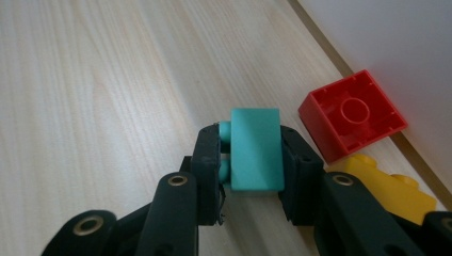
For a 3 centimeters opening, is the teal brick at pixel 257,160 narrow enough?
yes
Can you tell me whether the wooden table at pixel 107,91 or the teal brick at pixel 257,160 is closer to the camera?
the teal brick
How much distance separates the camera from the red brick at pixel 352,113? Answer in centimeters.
10.7 centimeters
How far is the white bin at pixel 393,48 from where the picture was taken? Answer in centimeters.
9.3 centimeters
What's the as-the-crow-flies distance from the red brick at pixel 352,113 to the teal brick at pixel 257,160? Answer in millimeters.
56 millimeters
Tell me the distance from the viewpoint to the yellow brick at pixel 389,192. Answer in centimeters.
6.8 centimeters
